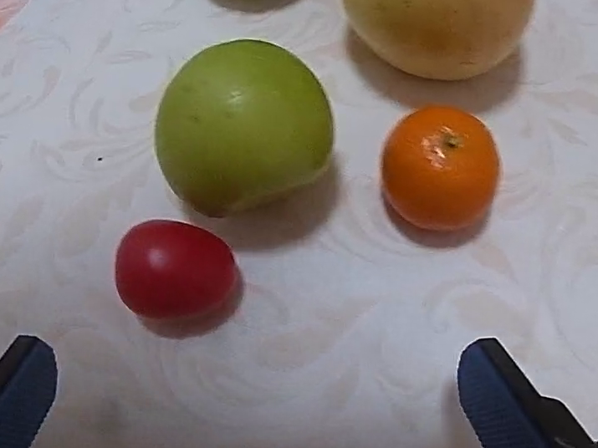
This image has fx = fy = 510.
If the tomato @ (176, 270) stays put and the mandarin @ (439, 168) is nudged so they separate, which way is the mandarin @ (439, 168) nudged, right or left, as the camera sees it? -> right
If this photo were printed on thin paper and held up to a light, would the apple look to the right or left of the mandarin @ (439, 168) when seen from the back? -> right
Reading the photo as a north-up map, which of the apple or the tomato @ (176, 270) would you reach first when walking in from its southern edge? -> the tomato
